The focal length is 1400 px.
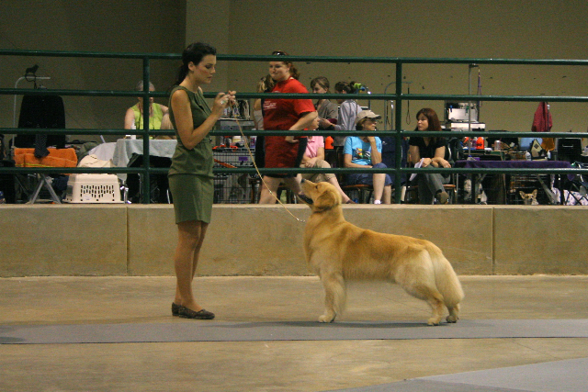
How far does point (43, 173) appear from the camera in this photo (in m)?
13.6

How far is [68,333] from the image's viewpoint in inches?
353

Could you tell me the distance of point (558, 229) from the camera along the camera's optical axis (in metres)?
14.1

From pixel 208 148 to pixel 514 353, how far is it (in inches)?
118

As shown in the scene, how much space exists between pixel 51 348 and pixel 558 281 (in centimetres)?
662

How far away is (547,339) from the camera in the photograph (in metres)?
8.92

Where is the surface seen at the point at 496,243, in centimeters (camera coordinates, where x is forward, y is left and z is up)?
(1407, -203, -48)

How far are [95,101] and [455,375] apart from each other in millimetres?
27030

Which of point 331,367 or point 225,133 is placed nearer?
point 331,367

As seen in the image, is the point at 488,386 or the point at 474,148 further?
the point at 474,148

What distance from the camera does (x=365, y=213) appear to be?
45.2ft

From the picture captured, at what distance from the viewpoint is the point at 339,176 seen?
61.0ft

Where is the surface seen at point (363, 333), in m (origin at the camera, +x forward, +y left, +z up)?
(9.16, -0.45, -0.90)

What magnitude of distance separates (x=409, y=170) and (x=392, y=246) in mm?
4789

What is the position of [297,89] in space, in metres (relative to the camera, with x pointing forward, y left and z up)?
(14.08, -0.03, 1.07)

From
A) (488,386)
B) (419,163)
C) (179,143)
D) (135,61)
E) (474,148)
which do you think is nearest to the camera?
(488,386)

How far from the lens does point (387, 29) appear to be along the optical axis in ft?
119

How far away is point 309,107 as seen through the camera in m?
14.1

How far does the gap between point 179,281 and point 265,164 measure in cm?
437

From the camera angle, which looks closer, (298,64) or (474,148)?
(474,148)

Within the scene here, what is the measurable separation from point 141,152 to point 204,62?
721 centimetres

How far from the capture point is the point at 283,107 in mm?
14213

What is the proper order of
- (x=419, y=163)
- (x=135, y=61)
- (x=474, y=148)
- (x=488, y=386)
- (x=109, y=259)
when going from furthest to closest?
(x=135, y=61) → (x=474, y=148) → (x=419, y=163) → (x=109, y=259) → (x=488, y=386)
